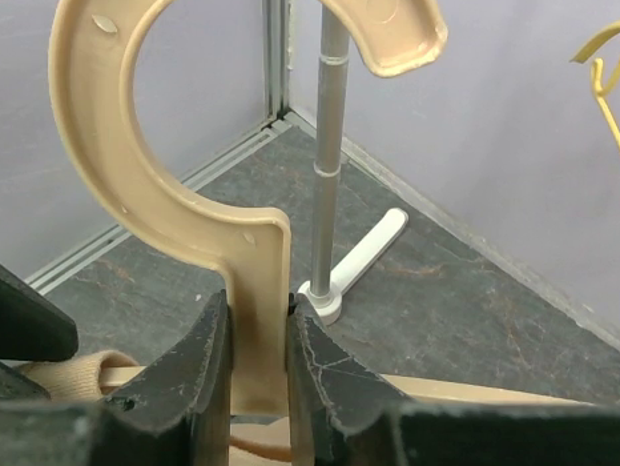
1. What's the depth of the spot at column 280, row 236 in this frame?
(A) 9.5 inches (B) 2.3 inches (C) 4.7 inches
C
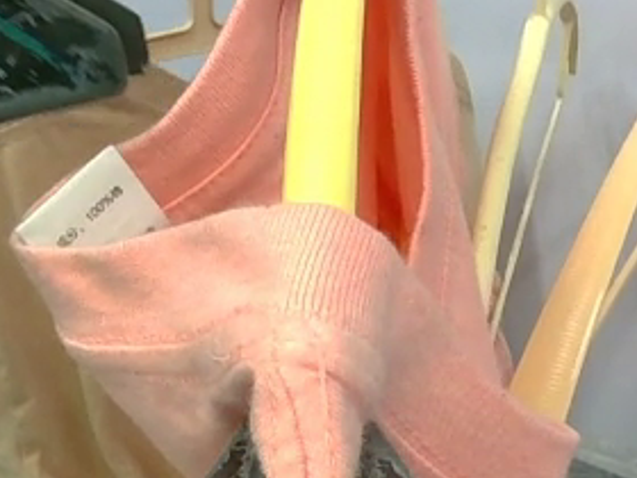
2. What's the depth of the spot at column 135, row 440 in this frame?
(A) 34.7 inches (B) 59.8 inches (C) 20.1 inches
C
